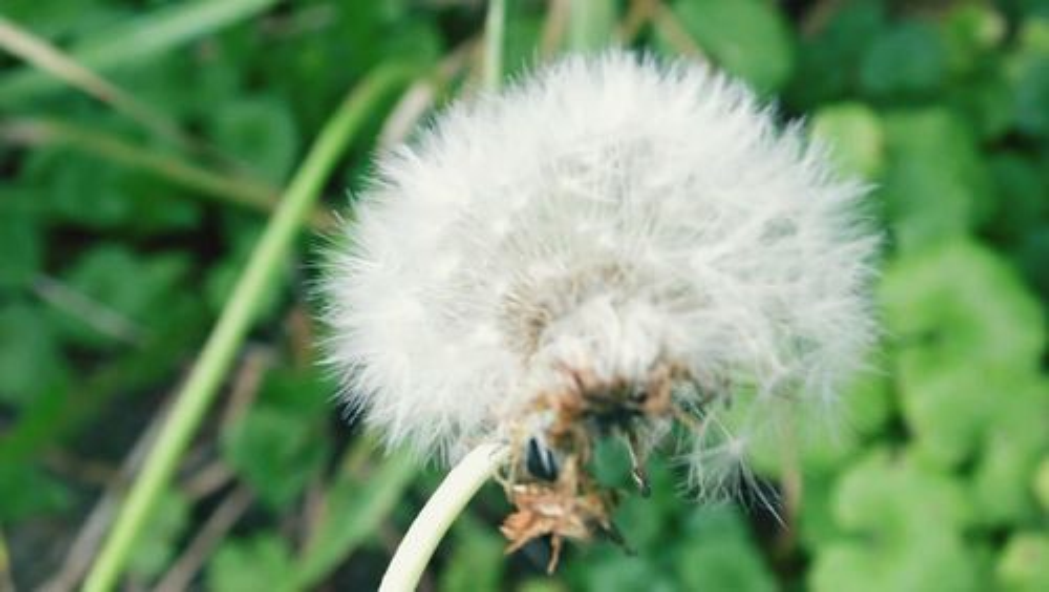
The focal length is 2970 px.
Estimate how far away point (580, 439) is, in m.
0.222
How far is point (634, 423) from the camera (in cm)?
22.4
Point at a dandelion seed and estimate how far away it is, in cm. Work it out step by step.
Position in the image: (598, 280)
Opposite edges: (330, 339), (867, 229)
Apparent size = sqrt((867 - 330)**2 + (339 - 229)**2) = 548 px
True size ~ 4.3 cm
Distance from the camera = focal length * true size / apparent size = 2970 * 4.3 / 548 = 23.3 cm
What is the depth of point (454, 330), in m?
0.234
